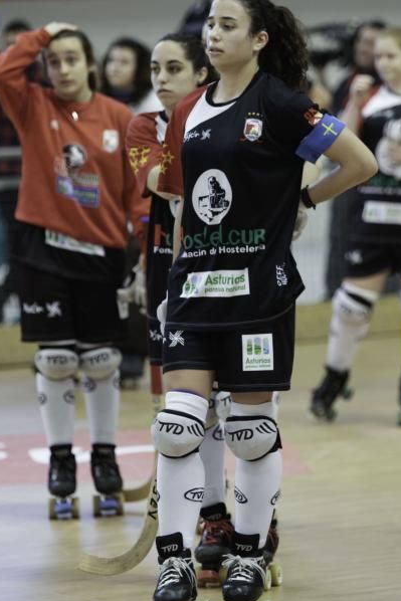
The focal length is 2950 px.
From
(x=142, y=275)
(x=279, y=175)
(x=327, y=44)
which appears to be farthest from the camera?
(x=327, y=44)

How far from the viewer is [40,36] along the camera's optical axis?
981 centimetres

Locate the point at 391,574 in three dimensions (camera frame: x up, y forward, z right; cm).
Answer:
(-76, 812, 53)

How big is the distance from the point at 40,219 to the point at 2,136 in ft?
23.6

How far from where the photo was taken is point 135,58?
13753 millimetres

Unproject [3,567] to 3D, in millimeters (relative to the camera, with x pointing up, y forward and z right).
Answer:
(-774, 8548, -572)

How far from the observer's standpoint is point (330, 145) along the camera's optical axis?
709 centimetres

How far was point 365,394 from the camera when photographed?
14.6 metres

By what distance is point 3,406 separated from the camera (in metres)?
14.3

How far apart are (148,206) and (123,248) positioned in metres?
0.52

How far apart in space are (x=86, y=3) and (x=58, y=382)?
1618cm

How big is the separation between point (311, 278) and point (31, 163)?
7.54 meters

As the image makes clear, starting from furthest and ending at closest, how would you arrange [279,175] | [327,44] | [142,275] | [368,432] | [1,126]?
[327,44]
[1,126]
[368,432]
[142,275]
[279,175]

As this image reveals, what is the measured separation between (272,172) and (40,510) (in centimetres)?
312

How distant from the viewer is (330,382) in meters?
13.2

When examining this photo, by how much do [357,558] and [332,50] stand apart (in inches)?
396

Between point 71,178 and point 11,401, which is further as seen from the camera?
point 11,401

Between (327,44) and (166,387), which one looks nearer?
(166,387)

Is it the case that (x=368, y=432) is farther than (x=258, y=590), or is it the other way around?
(x=368, y=432)

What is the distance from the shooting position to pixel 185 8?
26363mm

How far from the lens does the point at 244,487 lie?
741 cm

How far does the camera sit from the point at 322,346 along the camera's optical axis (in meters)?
17.3

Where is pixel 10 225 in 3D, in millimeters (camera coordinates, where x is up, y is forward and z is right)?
(414, 16286, -1050)
